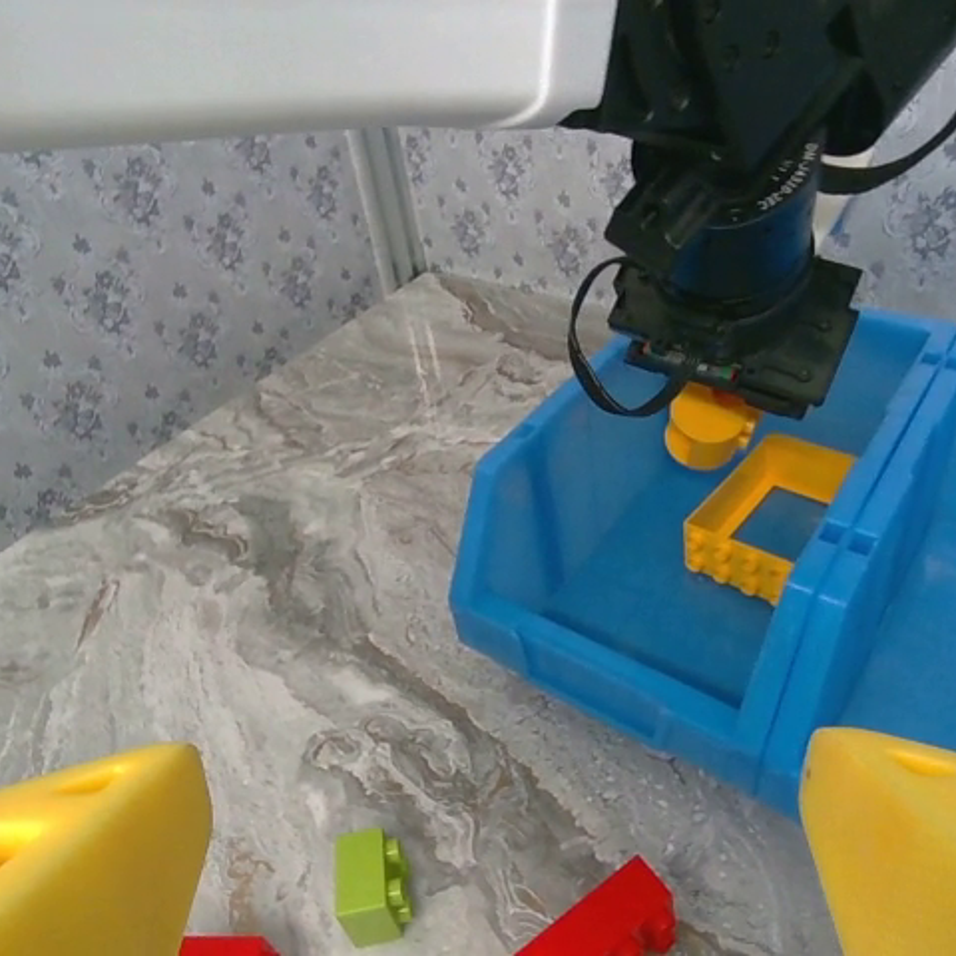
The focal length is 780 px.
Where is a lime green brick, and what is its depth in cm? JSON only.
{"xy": [371, 877], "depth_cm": 29.3}
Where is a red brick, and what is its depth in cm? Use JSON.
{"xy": [622, 919], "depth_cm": 27.1}
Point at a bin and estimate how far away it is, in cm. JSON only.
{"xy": [612, 658], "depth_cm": 32.6}
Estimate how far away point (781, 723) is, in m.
0.277
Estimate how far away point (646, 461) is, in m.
0.472
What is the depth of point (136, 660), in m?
0.434
